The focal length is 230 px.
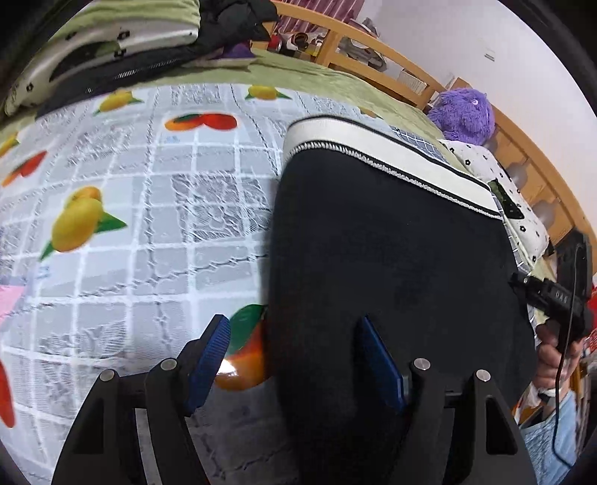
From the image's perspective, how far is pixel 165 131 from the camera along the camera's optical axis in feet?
0.62

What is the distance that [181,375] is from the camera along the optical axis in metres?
0.07

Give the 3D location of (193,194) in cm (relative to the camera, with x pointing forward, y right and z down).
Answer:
(16.9, -8.2, -5.3)

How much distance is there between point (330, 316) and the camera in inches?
4.18

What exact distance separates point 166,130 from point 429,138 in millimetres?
860

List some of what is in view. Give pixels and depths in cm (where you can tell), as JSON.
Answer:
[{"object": "black pants", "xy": [392, 243]}, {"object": "fruit-print cloth", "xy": [149, 224], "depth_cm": 14.2}]

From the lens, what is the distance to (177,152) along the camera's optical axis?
0.18 meters

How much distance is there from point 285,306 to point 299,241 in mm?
36

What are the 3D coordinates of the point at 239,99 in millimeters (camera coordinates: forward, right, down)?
(282, -84, -242)

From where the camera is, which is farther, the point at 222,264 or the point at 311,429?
the point at 222,264

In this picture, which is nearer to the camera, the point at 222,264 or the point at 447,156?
the point at 222,264

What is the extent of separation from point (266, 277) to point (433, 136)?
1.01m

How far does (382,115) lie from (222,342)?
0.69 meters

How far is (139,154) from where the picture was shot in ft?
0.55

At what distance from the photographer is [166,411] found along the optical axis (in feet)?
0.16

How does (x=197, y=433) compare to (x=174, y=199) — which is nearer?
(x=197, y=433)

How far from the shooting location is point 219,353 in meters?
0.10

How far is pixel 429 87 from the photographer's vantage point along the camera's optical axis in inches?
33.08
